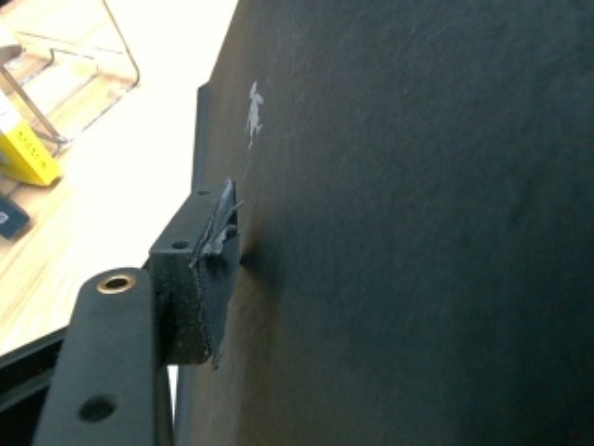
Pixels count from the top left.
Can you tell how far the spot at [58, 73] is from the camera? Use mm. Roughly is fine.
334 millimeters

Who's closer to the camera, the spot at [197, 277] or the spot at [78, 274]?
the spot at [197, 277]

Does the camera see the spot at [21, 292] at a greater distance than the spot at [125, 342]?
yes

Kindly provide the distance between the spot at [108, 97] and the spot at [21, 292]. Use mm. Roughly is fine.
160 millimeters

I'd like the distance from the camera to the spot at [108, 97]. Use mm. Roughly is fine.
301 millimeters

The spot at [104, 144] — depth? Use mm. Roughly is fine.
271 millimeters

